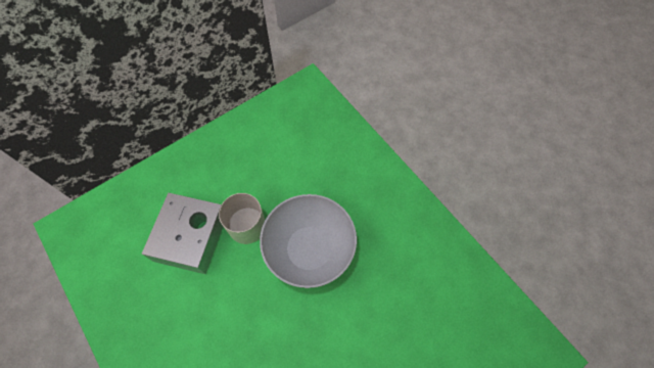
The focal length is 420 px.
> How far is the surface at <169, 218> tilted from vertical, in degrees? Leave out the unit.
90
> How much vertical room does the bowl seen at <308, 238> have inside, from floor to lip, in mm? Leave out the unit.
60
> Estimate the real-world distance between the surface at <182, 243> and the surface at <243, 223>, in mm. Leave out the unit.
125
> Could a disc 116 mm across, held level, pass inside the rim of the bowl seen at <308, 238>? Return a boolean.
true
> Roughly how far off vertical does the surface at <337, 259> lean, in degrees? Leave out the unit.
46
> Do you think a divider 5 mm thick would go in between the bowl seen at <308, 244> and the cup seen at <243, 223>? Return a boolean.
true
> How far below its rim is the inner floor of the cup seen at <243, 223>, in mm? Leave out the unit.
72
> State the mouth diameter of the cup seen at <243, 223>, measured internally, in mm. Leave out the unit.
76
